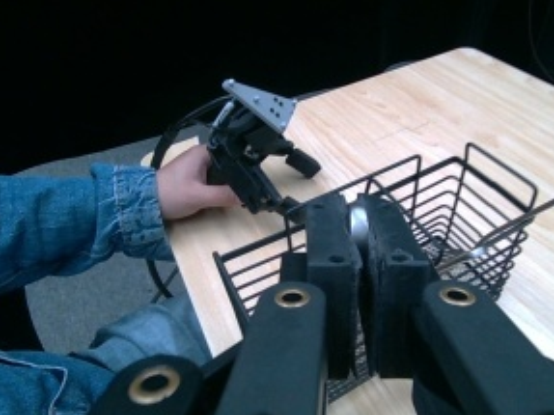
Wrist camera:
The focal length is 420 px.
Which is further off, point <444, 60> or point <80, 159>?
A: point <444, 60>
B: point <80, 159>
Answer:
B
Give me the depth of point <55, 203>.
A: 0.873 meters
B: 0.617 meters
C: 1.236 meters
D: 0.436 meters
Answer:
D
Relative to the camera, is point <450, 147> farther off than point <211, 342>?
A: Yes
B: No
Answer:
A
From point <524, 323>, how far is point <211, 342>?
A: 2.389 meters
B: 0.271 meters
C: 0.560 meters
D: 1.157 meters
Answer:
B
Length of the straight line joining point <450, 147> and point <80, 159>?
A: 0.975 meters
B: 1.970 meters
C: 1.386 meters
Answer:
C
